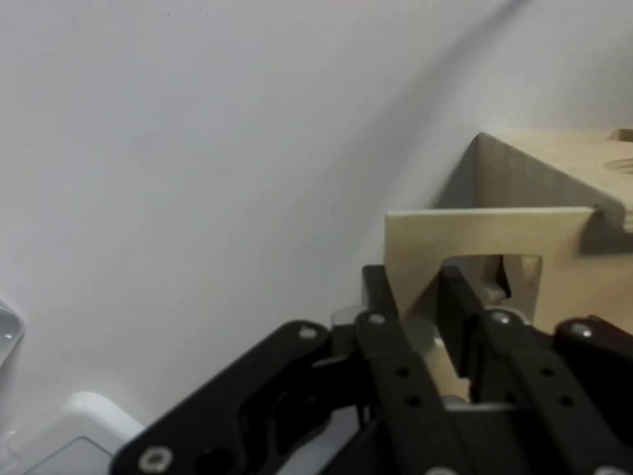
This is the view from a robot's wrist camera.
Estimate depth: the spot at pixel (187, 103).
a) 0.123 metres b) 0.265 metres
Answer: b)
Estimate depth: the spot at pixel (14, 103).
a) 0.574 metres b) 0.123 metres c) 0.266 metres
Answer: c)
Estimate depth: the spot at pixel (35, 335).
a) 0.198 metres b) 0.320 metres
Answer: b)
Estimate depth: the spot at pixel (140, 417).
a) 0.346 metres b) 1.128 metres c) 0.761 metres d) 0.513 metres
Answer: a)
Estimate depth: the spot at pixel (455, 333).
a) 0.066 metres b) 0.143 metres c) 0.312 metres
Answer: b)
